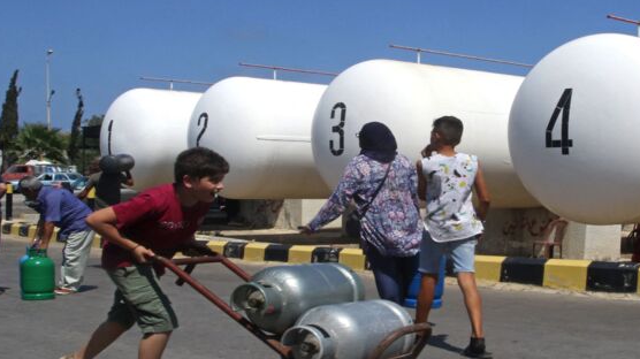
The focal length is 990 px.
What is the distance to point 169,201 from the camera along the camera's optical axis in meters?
4.54

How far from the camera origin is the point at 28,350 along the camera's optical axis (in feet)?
20.2

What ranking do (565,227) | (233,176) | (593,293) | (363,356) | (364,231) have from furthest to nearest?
1. (233,176)
2. (565,227)
3. (593,293)
4. (364,231)
5. (363,356)

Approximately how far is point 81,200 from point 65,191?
758mm

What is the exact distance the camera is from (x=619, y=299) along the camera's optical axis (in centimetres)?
838

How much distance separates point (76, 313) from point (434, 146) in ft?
11.3

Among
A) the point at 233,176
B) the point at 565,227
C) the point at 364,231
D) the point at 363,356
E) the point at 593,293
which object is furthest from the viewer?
the point at 233,176

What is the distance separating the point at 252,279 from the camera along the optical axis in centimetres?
440

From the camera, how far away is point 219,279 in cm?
1045

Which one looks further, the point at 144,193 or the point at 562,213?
the point at 562,213

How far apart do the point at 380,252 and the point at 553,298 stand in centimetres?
356

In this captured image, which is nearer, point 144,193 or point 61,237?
point 144,193

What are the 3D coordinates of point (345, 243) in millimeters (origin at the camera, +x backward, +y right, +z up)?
(-15264, 396, -980)

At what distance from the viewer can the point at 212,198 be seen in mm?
4548

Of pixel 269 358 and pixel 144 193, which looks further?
pixel 269 358

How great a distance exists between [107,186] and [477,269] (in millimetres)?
3905

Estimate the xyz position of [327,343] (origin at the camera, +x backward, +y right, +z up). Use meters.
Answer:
(-4.08, 0.03, -0.67)

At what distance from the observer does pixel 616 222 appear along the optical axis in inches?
375

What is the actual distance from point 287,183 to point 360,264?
5066 millimetres

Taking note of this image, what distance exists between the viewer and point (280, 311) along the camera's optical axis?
4305 mm

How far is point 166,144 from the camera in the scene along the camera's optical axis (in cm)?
1894

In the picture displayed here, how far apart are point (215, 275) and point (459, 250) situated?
5454 mm

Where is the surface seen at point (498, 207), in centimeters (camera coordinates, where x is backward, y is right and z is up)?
(-1313, 235, -37)
